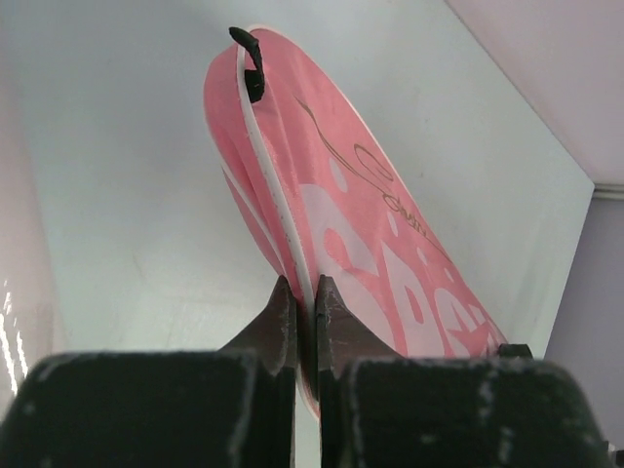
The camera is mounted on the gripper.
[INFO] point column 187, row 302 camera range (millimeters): 318
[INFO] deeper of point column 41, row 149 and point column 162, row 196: point column 162, row 196
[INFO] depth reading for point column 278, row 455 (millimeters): 62
